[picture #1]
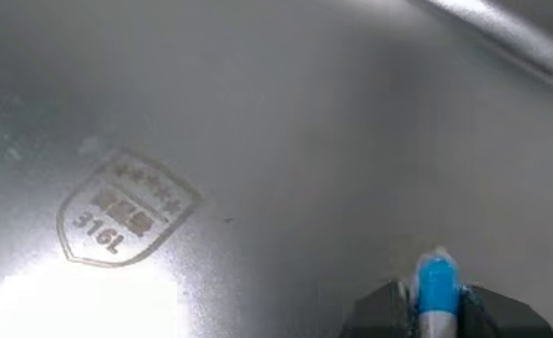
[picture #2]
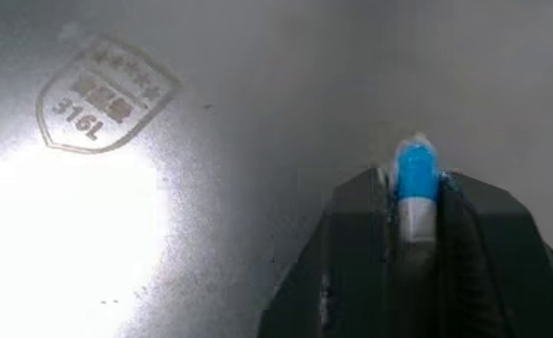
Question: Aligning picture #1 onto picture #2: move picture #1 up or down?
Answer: up

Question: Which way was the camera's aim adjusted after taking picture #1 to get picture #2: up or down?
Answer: down

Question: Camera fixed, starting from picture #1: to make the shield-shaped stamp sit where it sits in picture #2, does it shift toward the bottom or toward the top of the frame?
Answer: toward the top

